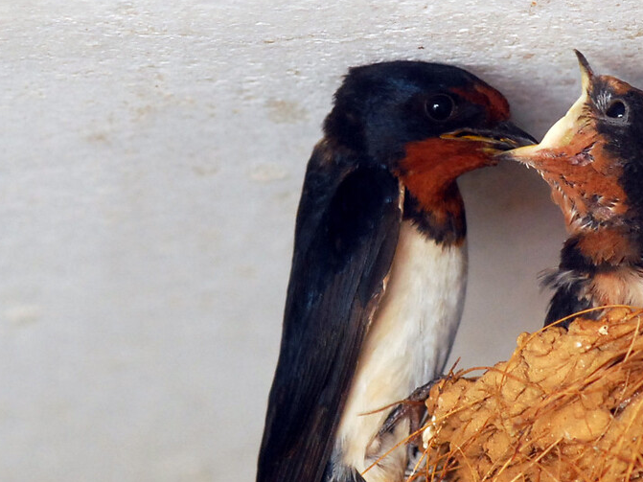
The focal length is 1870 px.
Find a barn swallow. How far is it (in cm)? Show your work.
Position in the image: (621, 197)
Edges: (613, 78), (630, 306)
Size in pixels = √((630 - 613)² + (306 - 78)²) = 229 px
True size ≈ 3.4 cm
Depth = focal length × true size / size in pixels = 1870 × 3.4 / 229 = 27.8 cm
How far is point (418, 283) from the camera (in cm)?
28.9
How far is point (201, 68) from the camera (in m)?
0.28
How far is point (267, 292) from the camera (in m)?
0.32
